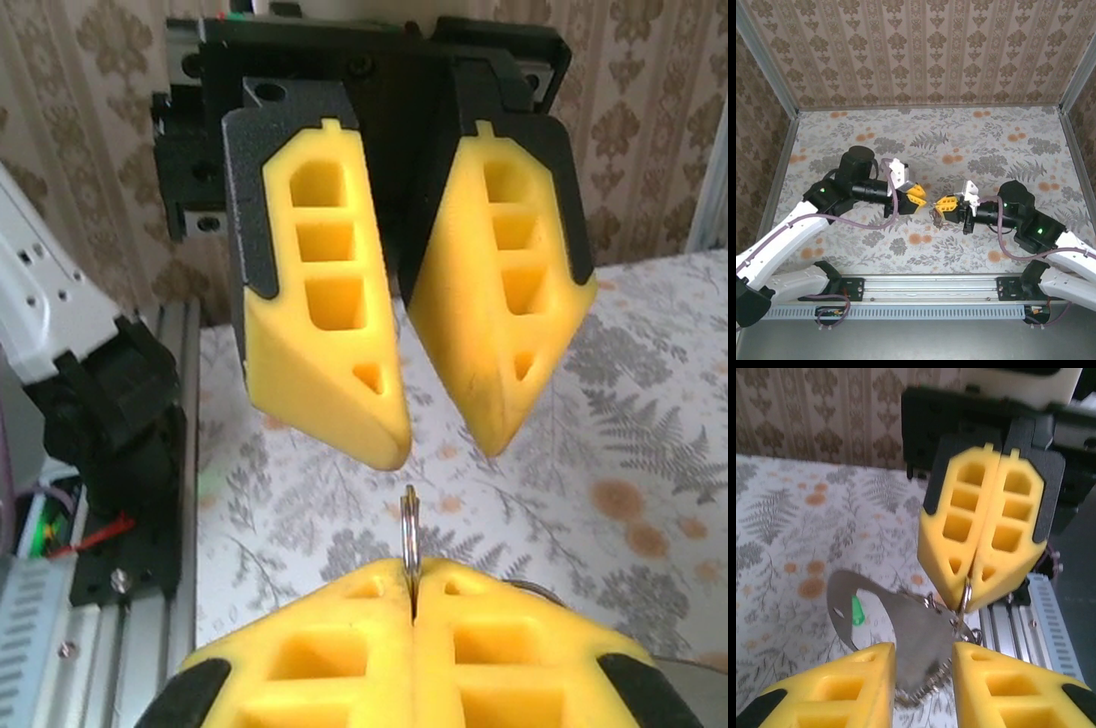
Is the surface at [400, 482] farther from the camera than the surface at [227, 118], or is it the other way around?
the surface at [400, 482]
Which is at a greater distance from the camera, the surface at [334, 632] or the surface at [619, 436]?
the surface at [619, 436]
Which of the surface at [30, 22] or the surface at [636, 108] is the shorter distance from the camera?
the surface at [30, 22]
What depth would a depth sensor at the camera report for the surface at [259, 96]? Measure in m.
~0.122 m
